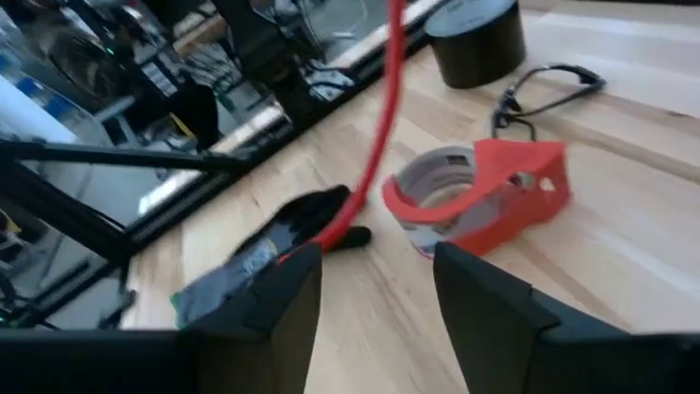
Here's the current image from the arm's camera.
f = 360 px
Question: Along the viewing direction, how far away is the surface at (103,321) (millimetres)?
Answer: 462 millimetres.

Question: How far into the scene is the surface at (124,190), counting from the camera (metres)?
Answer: 2.705 metres.

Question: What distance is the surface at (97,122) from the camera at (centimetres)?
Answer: 215.7 centimetres.

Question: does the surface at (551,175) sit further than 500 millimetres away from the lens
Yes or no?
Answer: No.

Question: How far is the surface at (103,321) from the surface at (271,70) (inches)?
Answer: 15.9 inches.

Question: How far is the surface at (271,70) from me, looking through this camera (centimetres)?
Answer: 48.6 centimetres.

